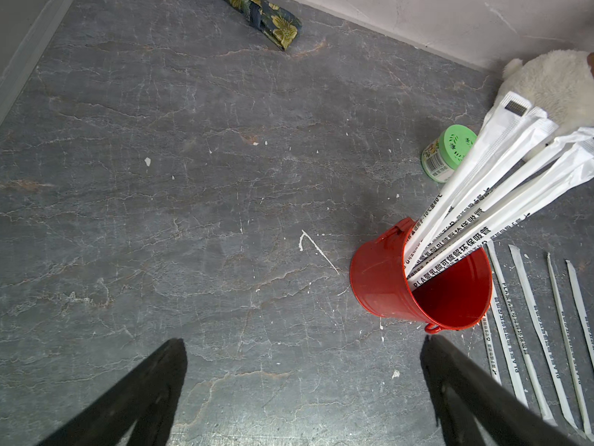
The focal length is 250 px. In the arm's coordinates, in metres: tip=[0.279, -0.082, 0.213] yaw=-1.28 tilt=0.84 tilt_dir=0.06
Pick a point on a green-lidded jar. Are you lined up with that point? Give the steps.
Green-lidded jar: pixel (443, 155)
Spot straight below the gripper: (261, 323)
Offset right in the image ~ 0.239 m
Offset up in the image ~ 0.205 m
Image right, in the arm's axes = (cos(yaw), sin(yaw)) = (cos(-1.28), sin(-1.28)) = (0.287, -0.958)
Image up, in the arm's axes = (-sin(yaw), cos(yaw)) = (0.958, 0.287)
Move = offset right * image right + offset up * image up = 0.239 * (0.287, -0.958) + 0.205 * (0.958, 0.287) = (0.265, -0.170) m
Goal = tip + move = (0.279, -0.082) + (0.265, -0.170) = (0.544, -0.252) m
Distance to move = sqrt(0.265**2 + (-0.170)**2) = 0.315 m
Lined up (within 0.02 m)? 0.315 >= 0.02, so no
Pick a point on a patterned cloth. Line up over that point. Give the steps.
Patterned cloth: pixel (267, 17)
Spot straight below the gripper: (261, 323)
Offset right in the image ~ -0.016 m (measured parallel to the ground, though from here the point appears right of the landing spot)
Offset up in the image ~ 0.388 m
Image right, in the arm's axes = (cos(yaw), sin(yaw)) = (cos(-1.28), sin(-1.28)) = (0.287, -0.958)
Image up, in the arm's axes = (-sin(yaw), cos(yaw)) = (0.958, 0.287)
Move = offset right * image right + offset up * image up = -0.016 * (0.287, -0.958) + 0.388 * (0.958, 0.287) = (0.367, 0.127) m
Goal = tip + move = (0.279, -0.082) + (0.367, 0.127) = (0.646, 0.045) m
Distance to move = sqrt(0.367**2 + 0.127**2) = 0.388 m
Lined up already (within 0.02 m)? 0.388 >= 0.02, so no
